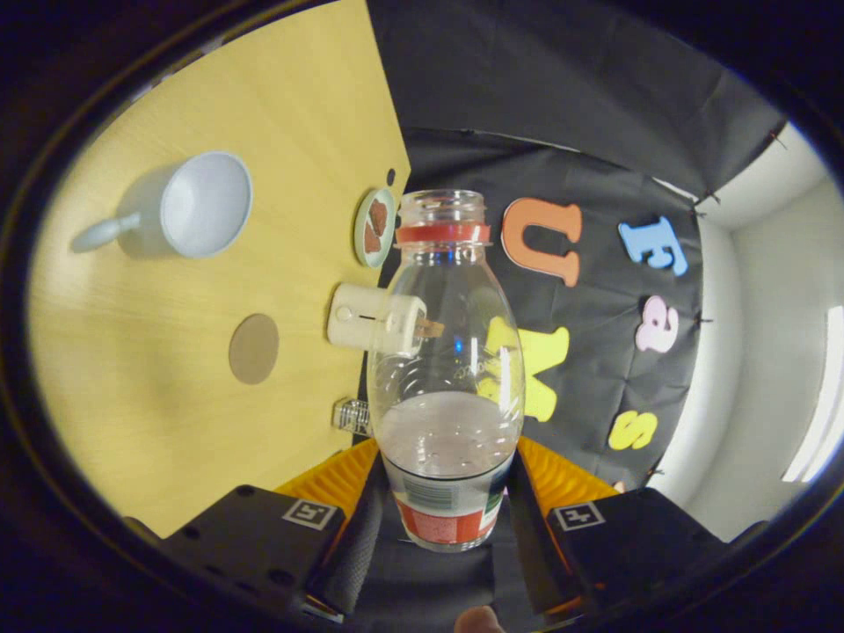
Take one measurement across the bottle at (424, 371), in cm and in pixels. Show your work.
Physical size: about 5.5 cm
Endpoints: (367, 371), (522, 371)
Size in pixels = 522 - 367 = 155 px
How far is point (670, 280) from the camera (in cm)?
100.1
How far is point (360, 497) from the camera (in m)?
0.082
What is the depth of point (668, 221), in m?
1.012
